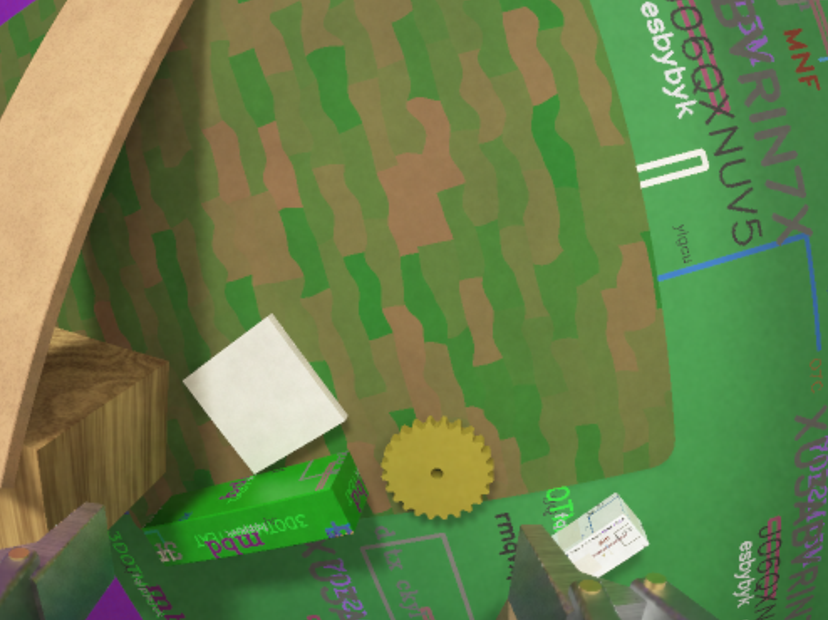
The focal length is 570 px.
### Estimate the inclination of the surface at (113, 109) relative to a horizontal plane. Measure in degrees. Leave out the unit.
29

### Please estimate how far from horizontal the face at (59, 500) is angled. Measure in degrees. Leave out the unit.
90

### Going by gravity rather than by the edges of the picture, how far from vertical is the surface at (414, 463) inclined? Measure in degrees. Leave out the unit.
90

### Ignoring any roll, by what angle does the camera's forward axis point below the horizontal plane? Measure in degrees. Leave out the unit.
74

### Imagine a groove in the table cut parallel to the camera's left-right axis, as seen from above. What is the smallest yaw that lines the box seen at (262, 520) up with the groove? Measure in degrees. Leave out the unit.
22

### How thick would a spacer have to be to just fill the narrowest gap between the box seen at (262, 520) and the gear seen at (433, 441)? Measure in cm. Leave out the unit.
1.2

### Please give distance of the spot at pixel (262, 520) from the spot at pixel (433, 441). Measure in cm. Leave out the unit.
8.6

